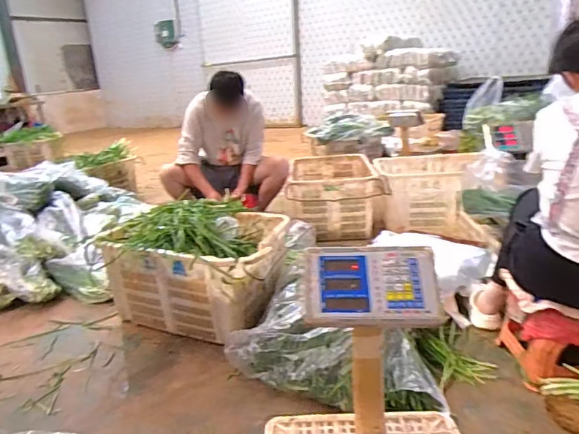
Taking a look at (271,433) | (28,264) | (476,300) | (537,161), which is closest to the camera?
(271,433)

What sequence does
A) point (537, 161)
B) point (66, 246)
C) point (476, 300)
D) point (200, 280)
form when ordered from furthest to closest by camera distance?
point (66, 246)
point (476, 300)
point (200, 280)
point (537, 161)

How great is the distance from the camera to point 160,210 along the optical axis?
5.889 feet

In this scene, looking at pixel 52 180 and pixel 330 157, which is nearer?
pixel 52 180

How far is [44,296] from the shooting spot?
5.803ft

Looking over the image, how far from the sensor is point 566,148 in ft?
3.607

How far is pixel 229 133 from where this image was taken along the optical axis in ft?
7.693

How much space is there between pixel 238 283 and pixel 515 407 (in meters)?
0.805

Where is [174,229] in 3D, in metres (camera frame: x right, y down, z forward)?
(-0.420, 0.046, 1.585)

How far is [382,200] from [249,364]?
128.1 centimetres

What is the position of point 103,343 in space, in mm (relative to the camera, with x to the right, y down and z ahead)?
(-660, 448, 1524)

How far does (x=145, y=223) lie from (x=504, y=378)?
4.235 feet

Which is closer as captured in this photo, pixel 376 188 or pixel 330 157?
pixel 376 188

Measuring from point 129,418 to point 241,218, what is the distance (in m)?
0.819

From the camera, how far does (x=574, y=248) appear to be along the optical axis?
1120mm

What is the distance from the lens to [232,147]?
236.8 cm

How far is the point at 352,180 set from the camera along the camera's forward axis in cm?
217.9

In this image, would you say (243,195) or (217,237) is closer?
(217,237)

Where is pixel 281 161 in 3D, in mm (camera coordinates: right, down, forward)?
(-49, -293, 2365)

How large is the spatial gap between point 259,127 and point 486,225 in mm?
1175

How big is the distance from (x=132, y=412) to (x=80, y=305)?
2.303 ft

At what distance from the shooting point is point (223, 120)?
2.313 m

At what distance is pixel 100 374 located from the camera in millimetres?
1372
